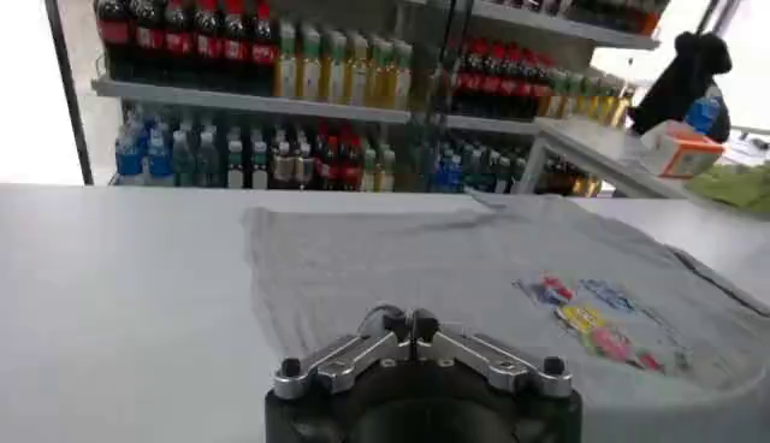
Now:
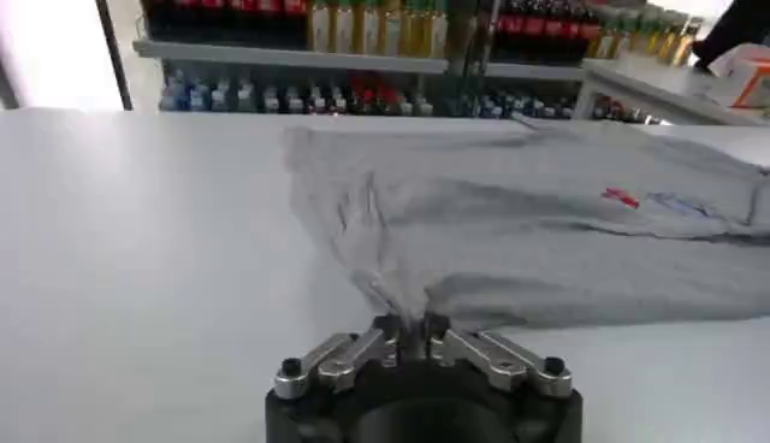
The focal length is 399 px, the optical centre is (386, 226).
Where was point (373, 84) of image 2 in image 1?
[338, 128]
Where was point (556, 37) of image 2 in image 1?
[511, 94]
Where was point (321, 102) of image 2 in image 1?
[286, 147]
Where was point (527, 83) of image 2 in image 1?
[484, 133]
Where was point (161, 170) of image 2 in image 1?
[121, 263]
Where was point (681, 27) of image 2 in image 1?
[619, 91]
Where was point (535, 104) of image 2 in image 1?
[492, 153]
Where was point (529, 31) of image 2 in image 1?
[486, 88]
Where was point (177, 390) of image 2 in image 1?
out of view
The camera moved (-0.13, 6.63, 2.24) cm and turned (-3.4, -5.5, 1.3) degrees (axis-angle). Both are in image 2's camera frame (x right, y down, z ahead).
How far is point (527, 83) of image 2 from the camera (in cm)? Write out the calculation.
In image 1: (484, 133)
Lens distortion: small
Without the rotation = (484, 133) rotated by (3.4, 5.5, -1.3) degrees = (525, 102)
Parallax in y = 102 - 83 = 19 px
Pixels from centre = 102 - 226 = -124 px
Depth = (focal length * move down - pixels from centre * move ahead) / parallax = (399 * 6.63 - (-124) * 2.24) / 19 = (2645.37 - (-277.76)) / 19 = 2923.13 / 19 = 153.8 cm
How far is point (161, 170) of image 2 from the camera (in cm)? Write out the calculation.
In image 1: (121, 263)
Lens distortion: small
Without the rotation = (121, 263) rotated by (3.4, 5.5, -1.3) degrees = (175, 243)
Parallax in y = 243 - 170 = 73 px
Pixels from centre = 243 - 226 = 17 px
Depth = (focal length * move down - pixels from centre * move ahead) / parallax = (399 * 6.63 - 17 * 2.24) / 73 = (2645.37 - 38.08) / 73 = 2607.29 / 73 = 35.7 cm
